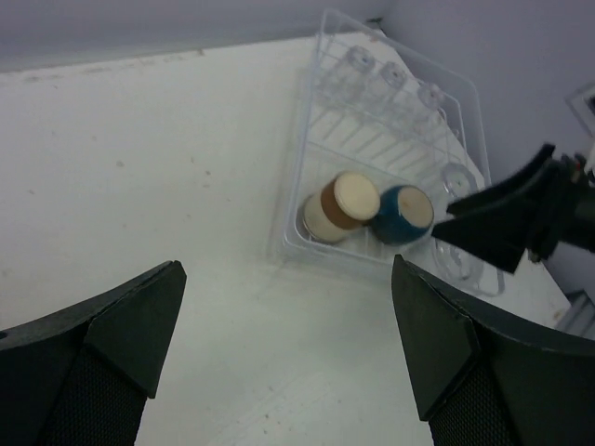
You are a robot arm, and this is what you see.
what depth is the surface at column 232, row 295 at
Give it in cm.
44.4 centimetres
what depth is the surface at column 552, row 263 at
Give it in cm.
74.7 centimetres
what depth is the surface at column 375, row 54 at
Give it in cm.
76.6 centimetres
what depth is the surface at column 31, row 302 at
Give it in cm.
35.9 centimetres
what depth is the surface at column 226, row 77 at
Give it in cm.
57.0 centimetres
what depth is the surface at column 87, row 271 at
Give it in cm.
39.0 centimetres
